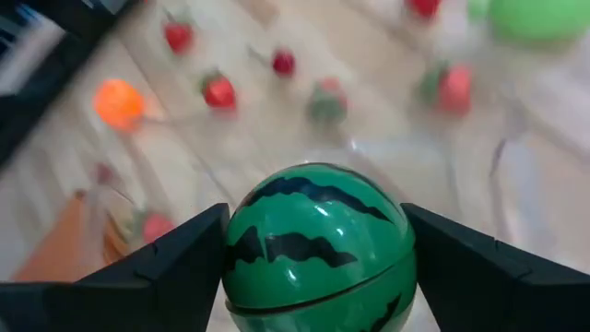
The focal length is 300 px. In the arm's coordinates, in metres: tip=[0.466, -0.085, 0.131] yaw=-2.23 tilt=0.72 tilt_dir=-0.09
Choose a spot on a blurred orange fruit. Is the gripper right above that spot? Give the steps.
Blurred orange fruit: at (119, 101)
Going straight down, the gripper lands at: (323, 217)
Gap right in the image ≈ -0.275 m
Gap up in the image ≈ 0.140 m
Image right, in the arm's axes = (cos(yaw), sin(yaw)) = (cos(-2.23), sin(-2.23)) = (-0.612, -0.790)
Image up, in the arm's axes = (-sin(yaw), cos(yaw)) = (0.790, -0.612)
Move = gap right * image right + gap up * image up = -0.275 * (-0.612, -0.790) + 0.140 * (0.790, -0.612) = (0.279, 0.132) m
Goal = tip + move = (0.466, -0.085) + (0.279, 0.132) = (0.745, 0.047) m
Distance to move = sqrt(0.279^2 + 0.132^2) = 0.309 m
Lined up (within 0.02 m)? 0.309 >= 0.02, so no
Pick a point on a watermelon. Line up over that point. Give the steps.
Watermelon: at (317, 249)
Going straight down, the gripper lands at: (323, 217)
Gap right in the image ≈ 0.009 m
Gap up in the image ≈ -0.010 m
Image right, in the arm's axes = (cos(yaw), sin(yaw)) = (cos(-2.23), sin(-2.23)) = (-0.612, -0.790)
Image up, in the arm's axes = (-sin(yaw), cos(yaw)) = (0.790, -0.612)
Move = gap right * image right + gap up * image up = 0.009 * (-0.612, -0.790) + (-0.010) * (0.790, -0.612) = (-0.013, -0.001) m
Goal = tip + move = (0.466, -0.085) + (-0.013, -0.001) = (0.453, -0.086) m
Distance to move = sqrt((-0.013)^2 + (-0.001)^2) = 0.013 m
Already lined up (within 0.02 m)? 0.013 < 0.02, so yes
